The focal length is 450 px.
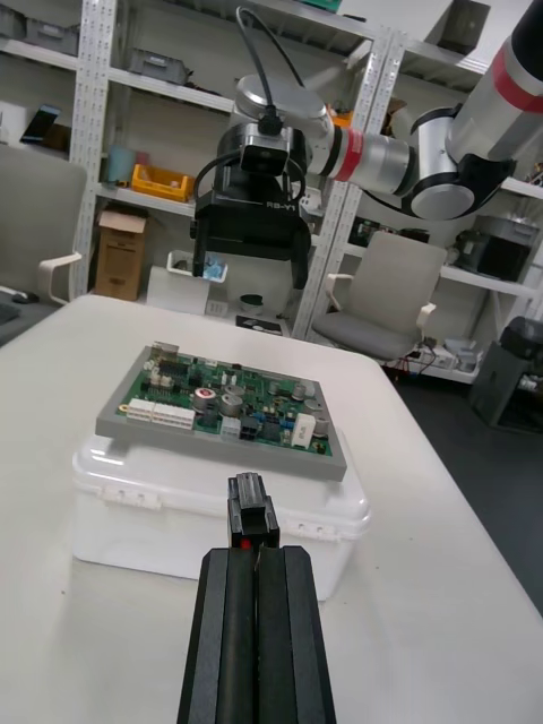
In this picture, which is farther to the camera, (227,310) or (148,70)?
(227,310)

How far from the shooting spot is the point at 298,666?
0.077 meters

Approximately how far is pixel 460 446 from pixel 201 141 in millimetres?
2306

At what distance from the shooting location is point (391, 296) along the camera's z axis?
225.2cm

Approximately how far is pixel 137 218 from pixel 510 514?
241.2cm

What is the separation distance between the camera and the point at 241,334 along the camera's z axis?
1073 mm

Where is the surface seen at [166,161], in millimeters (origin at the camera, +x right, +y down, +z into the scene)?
(-605, -1199, 2652)

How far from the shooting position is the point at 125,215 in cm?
250.9

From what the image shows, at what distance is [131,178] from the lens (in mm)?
2506

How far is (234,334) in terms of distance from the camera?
1058 millimetres

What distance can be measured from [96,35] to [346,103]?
1.373m

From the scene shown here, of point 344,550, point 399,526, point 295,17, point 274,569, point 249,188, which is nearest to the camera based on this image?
point 274,569

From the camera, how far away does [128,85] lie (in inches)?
95.93

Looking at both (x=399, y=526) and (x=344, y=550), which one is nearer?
(x=344, y=550)

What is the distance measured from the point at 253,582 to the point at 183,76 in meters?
2.657

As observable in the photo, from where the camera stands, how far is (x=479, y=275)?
9.296 feet

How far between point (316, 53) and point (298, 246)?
2663mm

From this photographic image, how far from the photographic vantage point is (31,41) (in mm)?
2135

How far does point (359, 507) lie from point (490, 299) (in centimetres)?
328.2

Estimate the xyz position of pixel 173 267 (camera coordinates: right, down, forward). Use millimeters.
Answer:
(-573, -567, 2704)

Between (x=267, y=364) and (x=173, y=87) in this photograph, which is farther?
(x=173, y=87)

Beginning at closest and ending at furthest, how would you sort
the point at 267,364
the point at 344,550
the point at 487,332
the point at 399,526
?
1. the point at 344,550
2. the point at 399,526
3. the point at 267,364
4. the point at 487,332

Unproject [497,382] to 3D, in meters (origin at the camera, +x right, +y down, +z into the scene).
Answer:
(1.472, 0.144, 2.832)
